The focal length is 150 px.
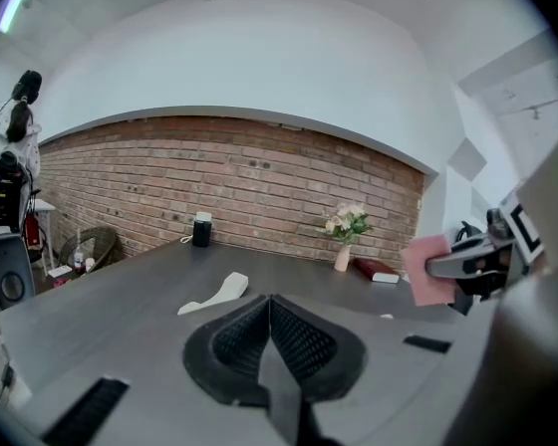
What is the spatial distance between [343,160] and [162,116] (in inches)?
44.14

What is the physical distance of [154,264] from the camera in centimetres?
37.4

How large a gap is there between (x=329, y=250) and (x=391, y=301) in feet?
1.348

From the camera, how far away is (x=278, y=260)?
0.693 metres

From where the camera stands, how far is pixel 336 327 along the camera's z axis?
6.4cm

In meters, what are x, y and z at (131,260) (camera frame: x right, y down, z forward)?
(-0.459, 0.121, 0.339)

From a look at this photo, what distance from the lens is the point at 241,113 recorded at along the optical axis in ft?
2.029

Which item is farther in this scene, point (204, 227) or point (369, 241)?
point (369, 241)

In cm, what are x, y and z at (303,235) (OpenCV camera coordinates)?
(13.0, 6.6, 79.0)

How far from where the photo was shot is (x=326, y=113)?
0.597 meters

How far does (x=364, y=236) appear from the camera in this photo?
0.818 metres

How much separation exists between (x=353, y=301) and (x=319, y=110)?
79.4 cm

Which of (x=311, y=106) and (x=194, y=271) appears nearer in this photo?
(x=194, y=271)

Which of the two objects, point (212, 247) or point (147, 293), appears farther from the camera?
point (212, 247)

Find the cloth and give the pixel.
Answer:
(419, 258)

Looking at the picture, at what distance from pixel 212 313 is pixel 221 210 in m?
0.729

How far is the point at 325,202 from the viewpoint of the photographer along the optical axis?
2.561 feet

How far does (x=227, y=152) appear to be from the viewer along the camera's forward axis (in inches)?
28.21
